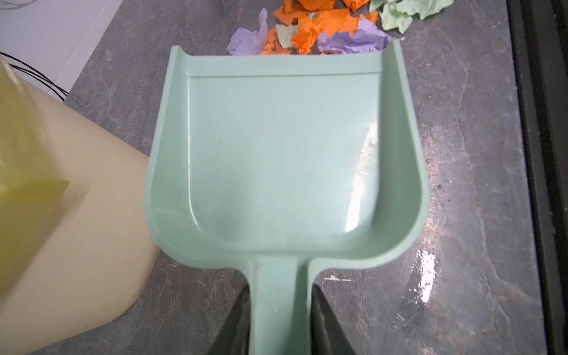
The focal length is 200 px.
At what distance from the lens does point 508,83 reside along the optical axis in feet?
0.715

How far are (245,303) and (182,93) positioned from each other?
0.408 feet

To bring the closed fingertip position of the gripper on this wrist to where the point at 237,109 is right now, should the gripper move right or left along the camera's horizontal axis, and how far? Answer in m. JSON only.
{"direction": "left", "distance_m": 0.030}

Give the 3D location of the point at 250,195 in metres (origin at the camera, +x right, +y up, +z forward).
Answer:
(-0.020, -0.009, 0.126)

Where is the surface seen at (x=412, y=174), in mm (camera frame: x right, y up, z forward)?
(66, 3, 100)

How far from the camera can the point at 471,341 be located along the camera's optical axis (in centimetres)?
16.2

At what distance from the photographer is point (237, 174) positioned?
0.420 feet

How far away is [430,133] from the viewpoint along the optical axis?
0.721 ft

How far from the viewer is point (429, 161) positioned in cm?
21.1

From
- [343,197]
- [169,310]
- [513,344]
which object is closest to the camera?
[343,197]

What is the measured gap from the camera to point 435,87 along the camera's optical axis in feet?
0.768

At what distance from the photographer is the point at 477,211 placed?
7.42 inches

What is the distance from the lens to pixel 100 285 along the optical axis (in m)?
0.180

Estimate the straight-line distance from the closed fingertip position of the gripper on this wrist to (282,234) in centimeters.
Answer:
3.4

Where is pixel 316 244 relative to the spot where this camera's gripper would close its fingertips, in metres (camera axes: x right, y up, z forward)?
(0.021, 0.015, 0.024)

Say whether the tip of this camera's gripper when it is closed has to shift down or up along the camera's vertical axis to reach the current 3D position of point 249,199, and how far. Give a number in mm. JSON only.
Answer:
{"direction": "up", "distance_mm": 40}

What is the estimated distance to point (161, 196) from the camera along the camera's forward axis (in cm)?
10.5

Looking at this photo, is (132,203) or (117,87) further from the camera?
(117,87)

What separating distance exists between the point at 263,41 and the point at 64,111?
0.264m

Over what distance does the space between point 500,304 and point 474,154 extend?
129 millimetres

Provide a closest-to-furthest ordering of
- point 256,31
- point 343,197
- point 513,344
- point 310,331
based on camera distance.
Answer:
point 310,331 → point 343,197 → point 513,344 → point 256,31

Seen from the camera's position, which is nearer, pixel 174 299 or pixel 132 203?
pixel 132 203

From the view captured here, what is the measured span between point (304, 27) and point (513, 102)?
0.256 meters

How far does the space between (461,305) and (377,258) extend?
16.0 cm

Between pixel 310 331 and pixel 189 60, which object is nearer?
pixel 310 331

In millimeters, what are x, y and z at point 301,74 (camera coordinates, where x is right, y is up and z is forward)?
(13, 66, 133)

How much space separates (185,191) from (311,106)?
9.6 cm
